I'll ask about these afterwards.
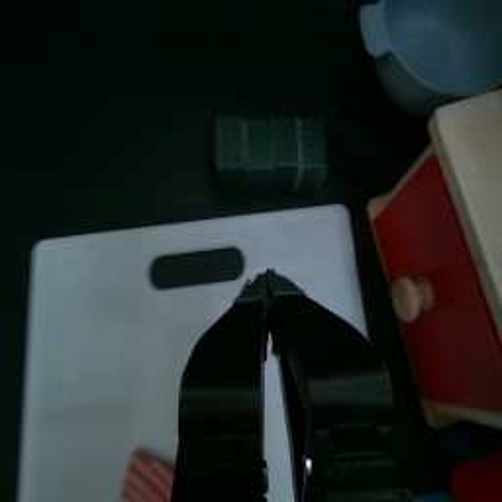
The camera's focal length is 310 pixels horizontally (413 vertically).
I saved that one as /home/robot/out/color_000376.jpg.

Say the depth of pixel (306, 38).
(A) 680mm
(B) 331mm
B
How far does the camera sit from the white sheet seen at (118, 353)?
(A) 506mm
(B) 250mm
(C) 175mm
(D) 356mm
B
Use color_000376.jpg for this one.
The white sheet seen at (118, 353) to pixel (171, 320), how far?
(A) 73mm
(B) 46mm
B
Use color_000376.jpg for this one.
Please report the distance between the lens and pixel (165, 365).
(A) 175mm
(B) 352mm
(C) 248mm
C
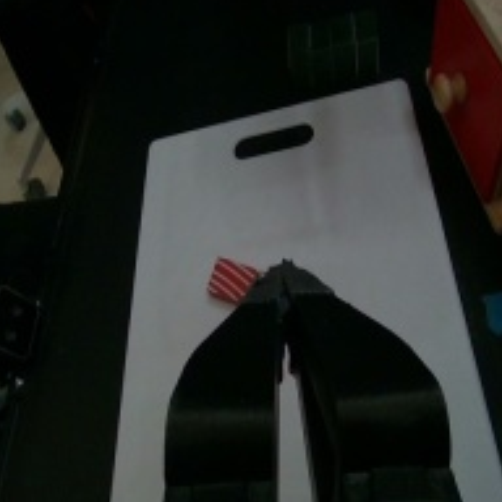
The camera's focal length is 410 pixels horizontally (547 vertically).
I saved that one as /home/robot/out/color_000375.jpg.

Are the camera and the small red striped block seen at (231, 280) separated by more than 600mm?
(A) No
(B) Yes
A
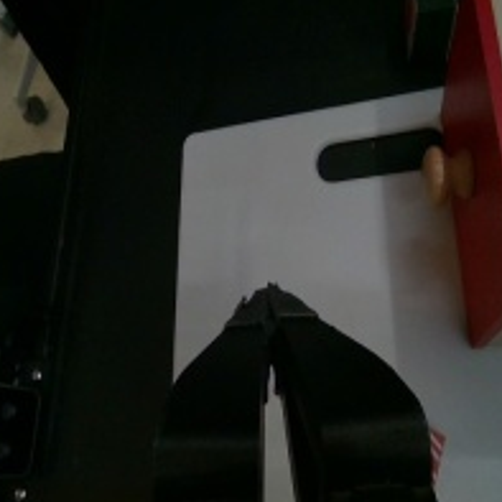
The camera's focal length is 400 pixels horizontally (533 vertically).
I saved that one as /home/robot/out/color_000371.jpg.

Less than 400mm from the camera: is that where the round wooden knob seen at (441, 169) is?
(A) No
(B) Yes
B
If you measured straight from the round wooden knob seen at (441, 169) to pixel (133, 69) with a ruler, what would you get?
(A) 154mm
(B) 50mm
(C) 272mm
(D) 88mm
C
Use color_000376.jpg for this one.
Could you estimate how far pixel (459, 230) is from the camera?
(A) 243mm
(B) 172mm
B
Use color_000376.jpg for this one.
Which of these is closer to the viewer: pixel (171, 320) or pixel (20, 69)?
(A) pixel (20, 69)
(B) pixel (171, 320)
B
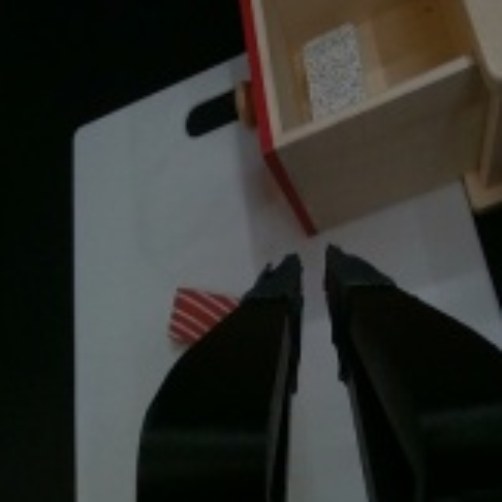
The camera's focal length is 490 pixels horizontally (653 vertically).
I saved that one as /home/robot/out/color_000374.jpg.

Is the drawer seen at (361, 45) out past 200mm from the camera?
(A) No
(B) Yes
B
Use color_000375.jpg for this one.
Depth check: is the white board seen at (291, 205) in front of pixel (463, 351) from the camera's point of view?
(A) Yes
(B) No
B
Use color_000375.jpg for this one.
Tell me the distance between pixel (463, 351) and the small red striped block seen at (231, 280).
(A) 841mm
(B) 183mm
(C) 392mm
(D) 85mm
B
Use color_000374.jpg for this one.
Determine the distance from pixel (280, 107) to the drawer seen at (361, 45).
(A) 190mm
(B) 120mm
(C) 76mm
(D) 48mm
B
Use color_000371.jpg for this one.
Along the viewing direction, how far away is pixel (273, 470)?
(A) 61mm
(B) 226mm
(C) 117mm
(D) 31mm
B
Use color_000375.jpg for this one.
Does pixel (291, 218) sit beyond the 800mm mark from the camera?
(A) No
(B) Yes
A
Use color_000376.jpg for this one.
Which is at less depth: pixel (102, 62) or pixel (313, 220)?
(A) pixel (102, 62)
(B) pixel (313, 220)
B
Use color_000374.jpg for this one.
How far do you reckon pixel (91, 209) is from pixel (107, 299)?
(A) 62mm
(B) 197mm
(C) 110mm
A
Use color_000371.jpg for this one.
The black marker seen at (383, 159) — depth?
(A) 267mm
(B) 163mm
A
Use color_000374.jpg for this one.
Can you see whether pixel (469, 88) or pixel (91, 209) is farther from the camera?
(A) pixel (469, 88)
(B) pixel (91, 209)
B
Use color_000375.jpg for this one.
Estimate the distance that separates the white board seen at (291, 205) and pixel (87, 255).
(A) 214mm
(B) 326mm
A
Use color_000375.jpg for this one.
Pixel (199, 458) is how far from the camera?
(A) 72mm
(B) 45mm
A
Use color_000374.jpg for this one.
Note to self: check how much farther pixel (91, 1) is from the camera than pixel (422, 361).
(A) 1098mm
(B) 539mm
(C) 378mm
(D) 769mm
C
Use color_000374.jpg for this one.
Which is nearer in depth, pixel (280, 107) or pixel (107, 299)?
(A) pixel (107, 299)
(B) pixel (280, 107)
B
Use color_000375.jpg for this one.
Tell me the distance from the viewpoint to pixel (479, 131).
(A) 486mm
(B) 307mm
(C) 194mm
B
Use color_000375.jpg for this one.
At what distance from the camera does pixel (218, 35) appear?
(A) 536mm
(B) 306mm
A
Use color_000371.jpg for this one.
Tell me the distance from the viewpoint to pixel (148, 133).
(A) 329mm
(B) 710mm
A
